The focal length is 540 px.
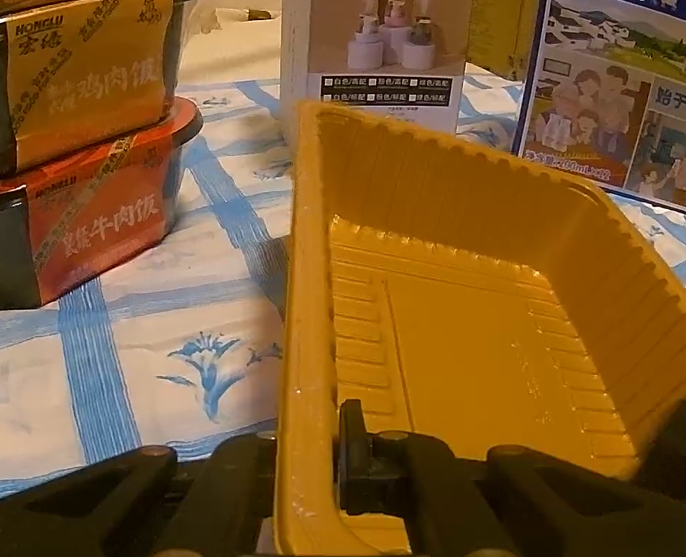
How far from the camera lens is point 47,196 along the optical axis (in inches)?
9.92

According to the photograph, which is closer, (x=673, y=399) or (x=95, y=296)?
(x=673, y=399)

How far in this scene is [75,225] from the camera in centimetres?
28.0

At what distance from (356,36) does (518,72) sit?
55.8 centimetres

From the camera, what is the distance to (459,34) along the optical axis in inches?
15.47

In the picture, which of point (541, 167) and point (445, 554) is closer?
point (445, 554)

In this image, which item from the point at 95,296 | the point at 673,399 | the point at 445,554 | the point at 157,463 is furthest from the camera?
the point at 95,296

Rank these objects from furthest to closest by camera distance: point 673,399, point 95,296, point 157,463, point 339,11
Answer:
point 339,11, point 95,296, point 673,399, point 157,463

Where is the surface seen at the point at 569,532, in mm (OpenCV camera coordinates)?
(31, 35, 62)

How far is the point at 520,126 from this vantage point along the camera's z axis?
476mm

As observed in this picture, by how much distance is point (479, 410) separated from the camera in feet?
0.772

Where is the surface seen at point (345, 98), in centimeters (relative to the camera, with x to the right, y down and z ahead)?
(0.2, -14.0, 40.3)

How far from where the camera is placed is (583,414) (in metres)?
0.246

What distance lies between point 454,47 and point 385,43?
0.059 metres

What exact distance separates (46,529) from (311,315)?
10.4 centimetres

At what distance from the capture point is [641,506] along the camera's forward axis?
6.7 centimetres

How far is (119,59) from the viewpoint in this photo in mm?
260

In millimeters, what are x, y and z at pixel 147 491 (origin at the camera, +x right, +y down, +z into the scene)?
(-31, 34, 77)

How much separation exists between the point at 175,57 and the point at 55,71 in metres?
0.093

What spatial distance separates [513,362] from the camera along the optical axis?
0.267 m

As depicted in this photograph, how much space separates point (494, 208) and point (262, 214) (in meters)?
0.167

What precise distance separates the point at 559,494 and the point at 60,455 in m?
0.209
